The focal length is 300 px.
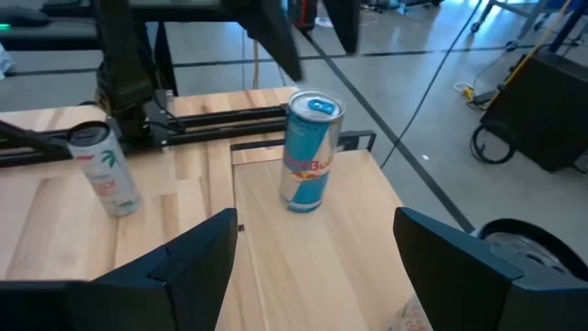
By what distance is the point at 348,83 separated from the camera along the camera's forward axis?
258.1 centimetres

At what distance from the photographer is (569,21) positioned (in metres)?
2.44

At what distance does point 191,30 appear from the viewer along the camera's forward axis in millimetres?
3021

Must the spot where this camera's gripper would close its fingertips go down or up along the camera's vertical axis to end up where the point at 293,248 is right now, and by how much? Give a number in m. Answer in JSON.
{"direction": "down", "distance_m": 0.067}

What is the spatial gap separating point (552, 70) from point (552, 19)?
2454 millimetres

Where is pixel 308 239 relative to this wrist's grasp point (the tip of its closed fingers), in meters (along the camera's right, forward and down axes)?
(0.008, 0.217, 0.060)

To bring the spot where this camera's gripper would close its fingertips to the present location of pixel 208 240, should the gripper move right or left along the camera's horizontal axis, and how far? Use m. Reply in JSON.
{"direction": "left", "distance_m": 0.032}

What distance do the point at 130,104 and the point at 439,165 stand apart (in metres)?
1.87

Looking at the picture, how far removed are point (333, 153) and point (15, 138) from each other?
561 mm

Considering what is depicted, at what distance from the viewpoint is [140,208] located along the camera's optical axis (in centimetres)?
50.8

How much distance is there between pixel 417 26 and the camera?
3737mm

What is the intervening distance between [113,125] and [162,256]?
633mm

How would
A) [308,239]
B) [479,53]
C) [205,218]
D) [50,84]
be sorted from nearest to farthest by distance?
[308,239] → [205,218] → [50,84] → [479,53]

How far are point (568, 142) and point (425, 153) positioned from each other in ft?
2.77

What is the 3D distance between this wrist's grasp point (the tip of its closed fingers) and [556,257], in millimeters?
137

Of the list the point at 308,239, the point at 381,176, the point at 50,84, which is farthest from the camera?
the point at 50,84

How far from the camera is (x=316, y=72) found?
2.66 m

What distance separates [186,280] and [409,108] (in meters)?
2.56

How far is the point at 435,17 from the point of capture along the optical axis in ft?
13.19

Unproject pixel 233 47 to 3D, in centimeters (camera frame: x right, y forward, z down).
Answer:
(-54.0, 283.0, -113.7)

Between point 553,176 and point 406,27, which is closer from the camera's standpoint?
point 553,176

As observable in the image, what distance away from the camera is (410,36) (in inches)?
136.44

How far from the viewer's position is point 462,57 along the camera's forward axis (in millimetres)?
3181

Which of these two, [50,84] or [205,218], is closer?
[205,218]

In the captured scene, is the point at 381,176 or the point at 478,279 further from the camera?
the point at 381,176

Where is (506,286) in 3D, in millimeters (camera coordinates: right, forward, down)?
(43, 59, 23)

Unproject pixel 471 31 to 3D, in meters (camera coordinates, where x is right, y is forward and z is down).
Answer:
(2.287, 3.750, -1.715)
